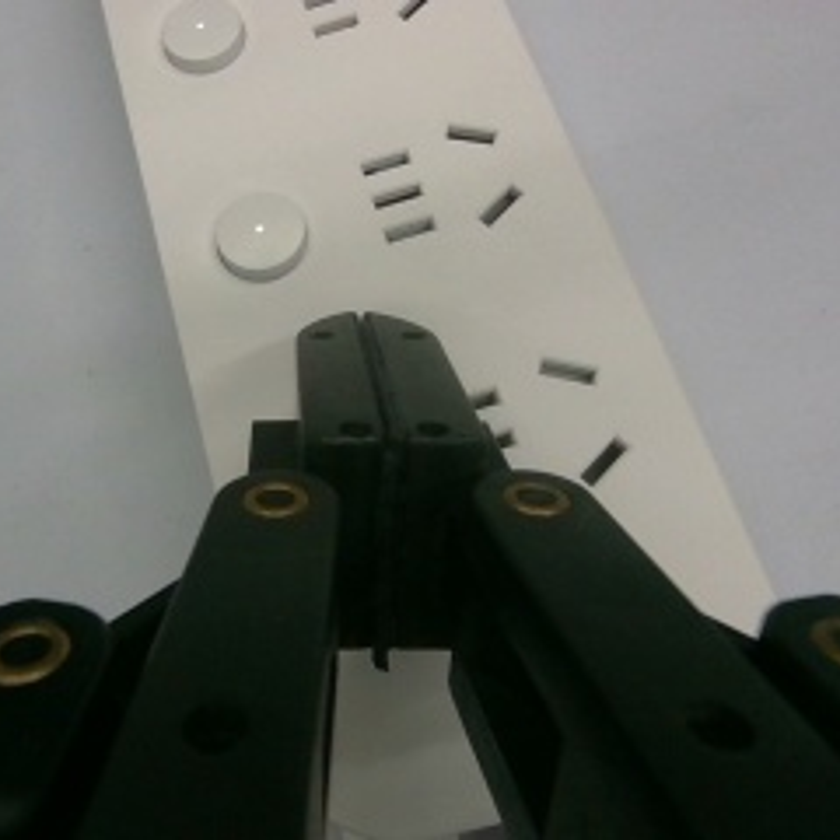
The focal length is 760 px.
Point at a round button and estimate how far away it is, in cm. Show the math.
Position in the image: (260, 232)
Endpoints: (215, 238), (306, 238)
Size in pixels = 306 - 215 = 91 px
Actual size: about 1.5 cm
Distance from the camera = focal length * actual size / size in pixels = 760 * 1.5 / 91 = 12.5 cm
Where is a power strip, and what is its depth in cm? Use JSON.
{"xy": [390, 194], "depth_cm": 13.1}
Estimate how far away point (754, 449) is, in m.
0.14
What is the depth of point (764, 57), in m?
0.17
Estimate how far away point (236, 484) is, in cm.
8.0
